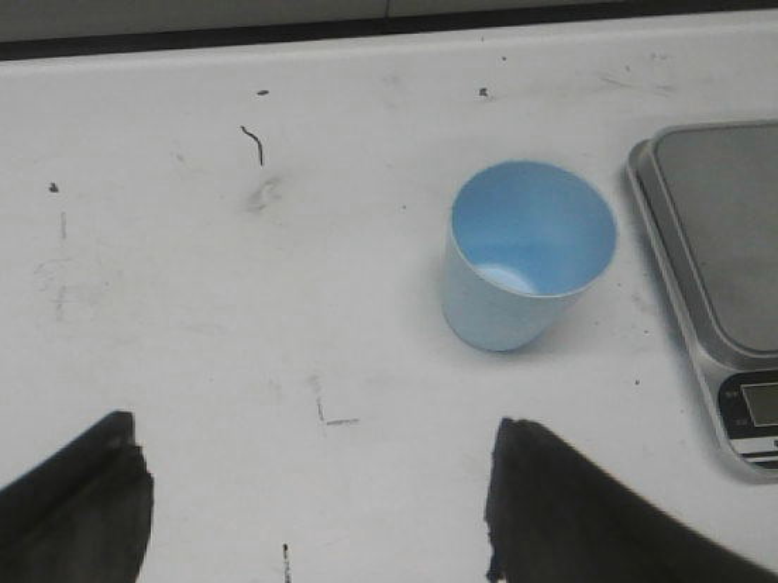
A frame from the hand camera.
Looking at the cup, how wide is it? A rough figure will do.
0.10 metres
